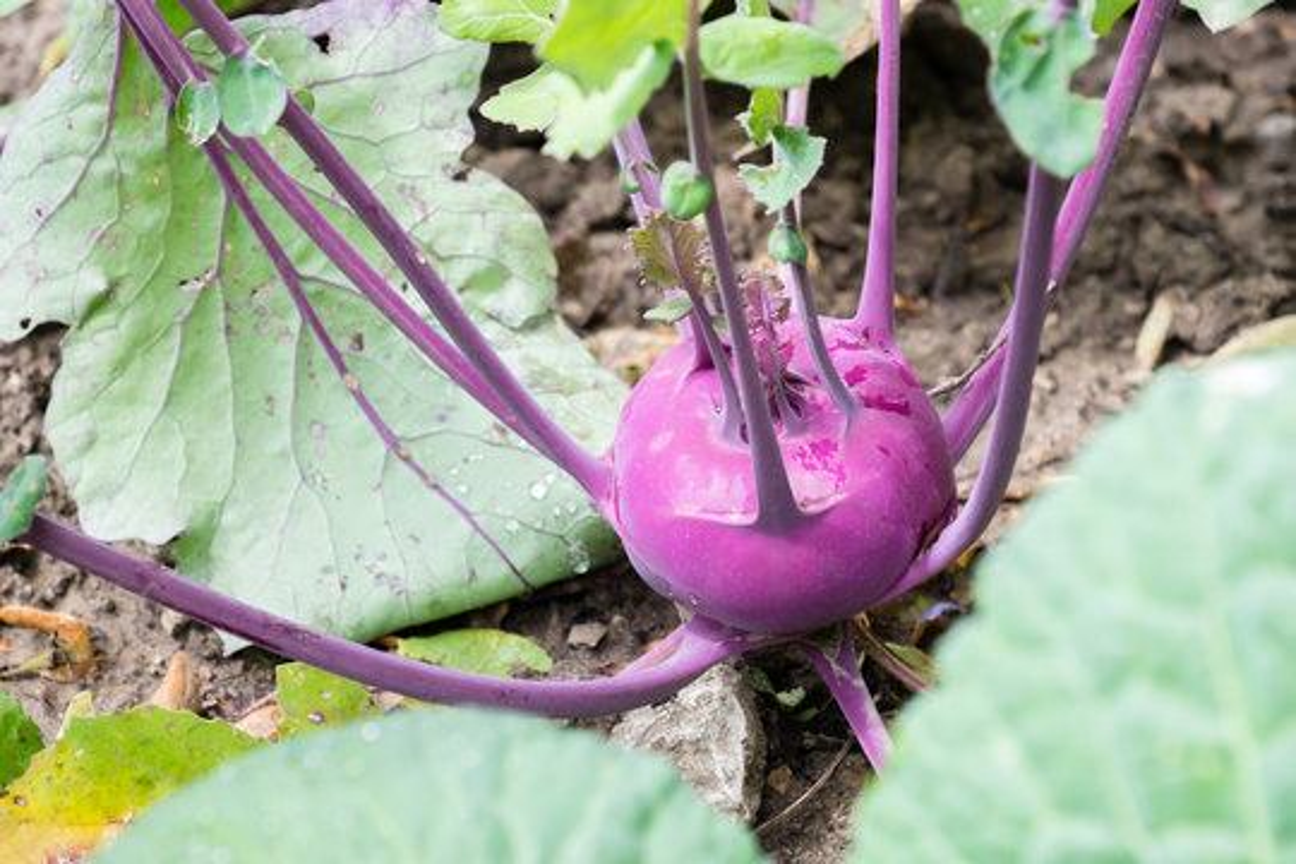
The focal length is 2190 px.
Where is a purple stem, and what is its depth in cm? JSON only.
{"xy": [385, 666], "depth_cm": 51.1}
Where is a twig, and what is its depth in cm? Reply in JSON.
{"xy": [805, 795], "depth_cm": 57.1}
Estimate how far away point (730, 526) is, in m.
0.520
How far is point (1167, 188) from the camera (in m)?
0.748
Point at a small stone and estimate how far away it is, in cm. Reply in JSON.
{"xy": [709, 740], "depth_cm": 56.5}
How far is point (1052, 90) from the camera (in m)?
0.394
